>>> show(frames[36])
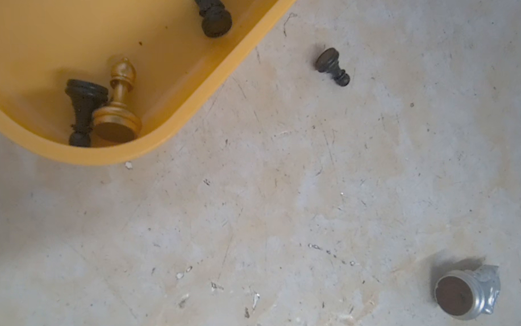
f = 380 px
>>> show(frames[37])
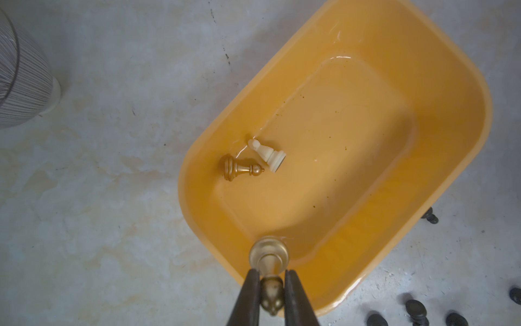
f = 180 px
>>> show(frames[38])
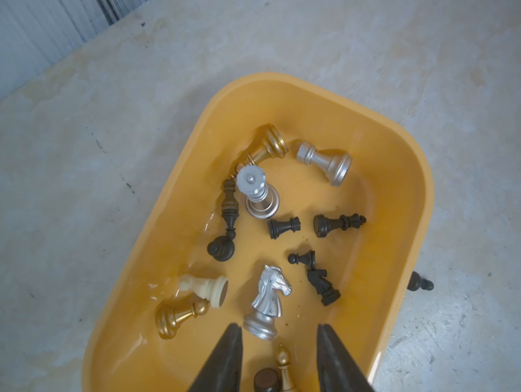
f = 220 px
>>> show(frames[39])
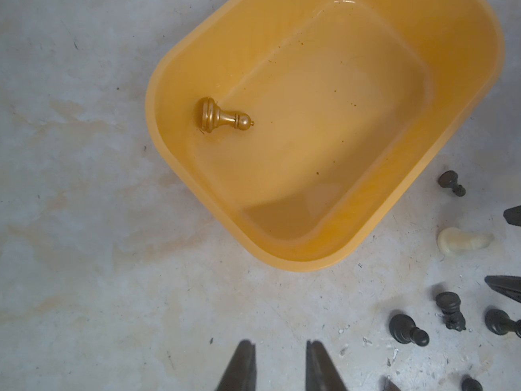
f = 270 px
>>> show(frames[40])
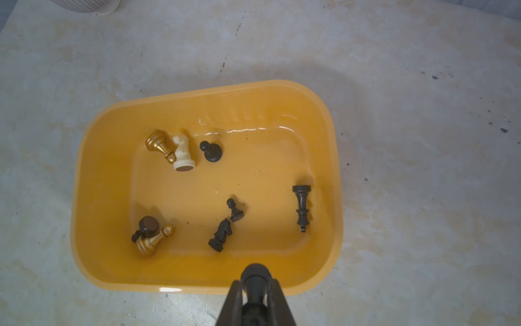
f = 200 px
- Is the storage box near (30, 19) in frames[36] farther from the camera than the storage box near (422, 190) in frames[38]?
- yes
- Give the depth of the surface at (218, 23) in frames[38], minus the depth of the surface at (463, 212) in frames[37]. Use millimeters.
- 42 millimetres
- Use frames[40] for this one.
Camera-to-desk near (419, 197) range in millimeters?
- 202 millimetres
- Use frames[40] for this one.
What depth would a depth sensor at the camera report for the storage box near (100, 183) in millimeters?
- 201 millimetres
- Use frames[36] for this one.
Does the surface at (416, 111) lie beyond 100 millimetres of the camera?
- yes
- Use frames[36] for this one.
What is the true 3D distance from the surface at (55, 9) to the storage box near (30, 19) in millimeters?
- 14 millimetres
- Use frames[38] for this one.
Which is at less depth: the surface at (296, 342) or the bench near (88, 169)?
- the surface at (296, 342)
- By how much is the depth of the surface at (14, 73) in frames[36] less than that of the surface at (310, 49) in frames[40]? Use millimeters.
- 69 millimetres
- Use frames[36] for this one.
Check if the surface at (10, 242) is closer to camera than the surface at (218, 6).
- yes
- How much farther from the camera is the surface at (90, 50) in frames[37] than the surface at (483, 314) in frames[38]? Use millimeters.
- 39 millimetres
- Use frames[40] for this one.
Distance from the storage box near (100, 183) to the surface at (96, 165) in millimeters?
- 17 millimetres
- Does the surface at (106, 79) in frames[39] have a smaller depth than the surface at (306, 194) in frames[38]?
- no
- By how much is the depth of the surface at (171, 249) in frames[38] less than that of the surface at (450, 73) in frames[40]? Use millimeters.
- 43 millimetres
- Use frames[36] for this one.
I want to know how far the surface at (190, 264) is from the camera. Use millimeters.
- 208 millimetres
